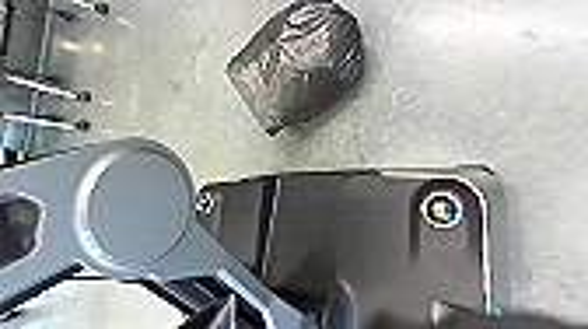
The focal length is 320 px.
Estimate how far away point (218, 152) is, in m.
1.158
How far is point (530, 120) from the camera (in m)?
0.641
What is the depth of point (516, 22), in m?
0.672
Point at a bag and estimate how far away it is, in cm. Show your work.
Position in the image: (302, 64)
Opposite edges: (247, 98), (356, 23)
Size in the image = sqrt((356 - 247)^2 + (98 - 23)^2) = 132 px
Real size: about 31.6 cm
Depth = focal length * real size / size in the image = 320 * 31.6 / 132 = 76.6 cm
